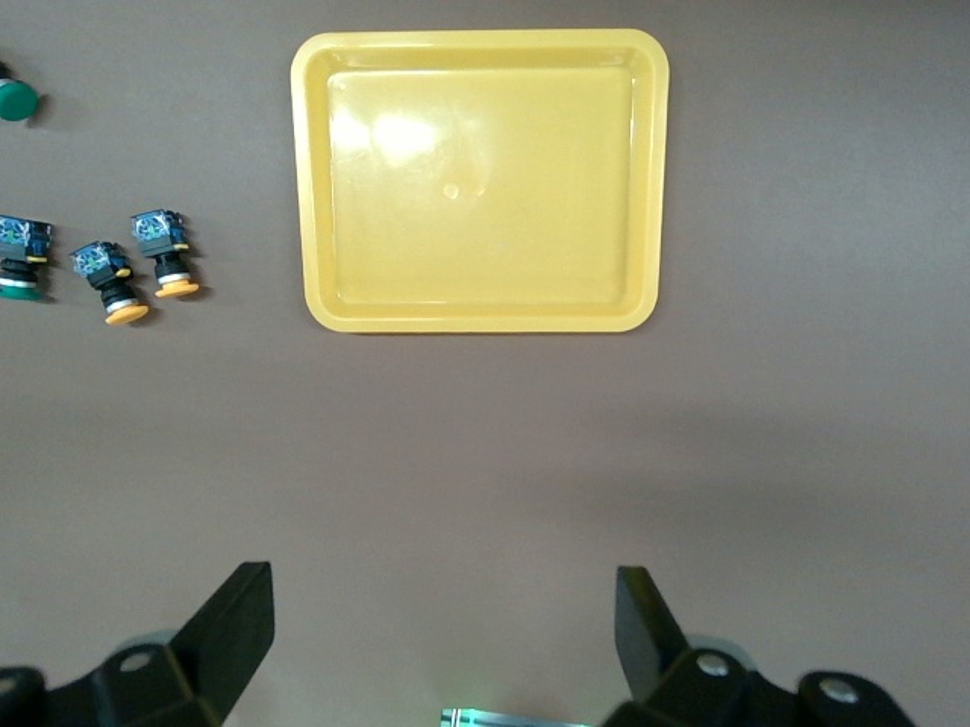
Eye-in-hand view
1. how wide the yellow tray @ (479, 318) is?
Roughly 0.336m
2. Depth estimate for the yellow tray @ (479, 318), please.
Roughly 0.570m
